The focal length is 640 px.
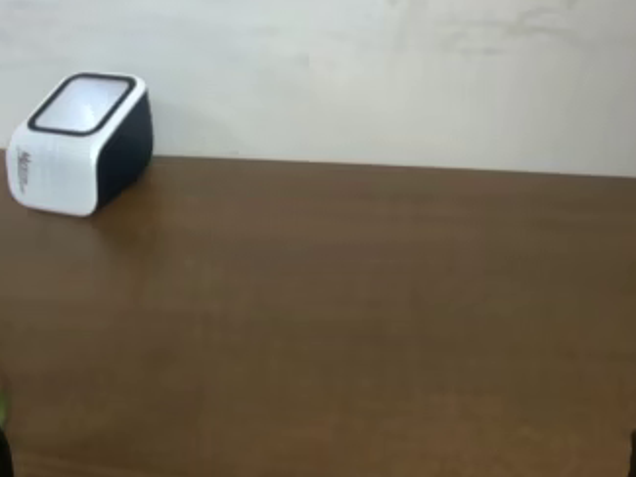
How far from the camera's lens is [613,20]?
0.545 metres

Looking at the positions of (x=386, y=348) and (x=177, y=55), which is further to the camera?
(x=177, y=55)

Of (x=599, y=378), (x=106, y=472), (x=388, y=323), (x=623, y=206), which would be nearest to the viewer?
(x=106, y=472)

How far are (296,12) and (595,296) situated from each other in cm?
34.7

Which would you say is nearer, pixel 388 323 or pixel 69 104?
pixel 388 323

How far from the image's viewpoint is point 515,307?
424mm

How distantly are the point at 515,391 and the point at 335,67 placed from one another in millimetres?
352

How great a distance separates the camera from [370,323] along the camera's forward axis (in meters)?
0.406

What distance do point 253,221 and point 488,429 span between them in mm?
267

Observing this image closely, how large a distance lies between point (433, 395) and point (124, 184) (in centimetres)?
35.1

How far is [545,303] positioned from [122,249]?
310 millimetres

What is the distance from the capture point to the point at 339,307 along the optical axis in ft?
1.381

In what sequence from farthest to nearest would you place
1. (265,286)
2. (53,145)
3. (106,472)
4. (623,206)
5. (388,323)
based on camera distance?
1. (623,206)
2. (53,145)
3. (265,286)
4. (388,323)
5. (106,472)

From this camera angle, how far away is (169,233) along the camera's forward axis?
0.508m

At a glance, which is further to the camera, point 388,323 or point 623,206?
point 623,206

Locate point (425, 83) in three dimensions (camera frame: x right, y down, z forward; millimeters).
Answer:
(99, -144, 588)

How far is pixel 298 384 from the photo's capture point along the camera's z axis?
1.174ft

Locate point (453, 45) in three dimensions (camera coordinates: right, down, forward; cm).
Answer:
(12.1, -17.2, 56.9)

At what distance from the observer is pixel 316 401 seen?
1.133 ft

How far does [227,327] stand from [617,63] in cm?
41.6

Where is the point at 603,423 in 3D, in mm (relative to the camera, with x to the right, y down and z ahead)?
(149, 97, 335)

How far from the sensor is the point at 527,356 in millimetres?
380

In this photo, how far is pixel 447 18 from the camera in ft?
1.830
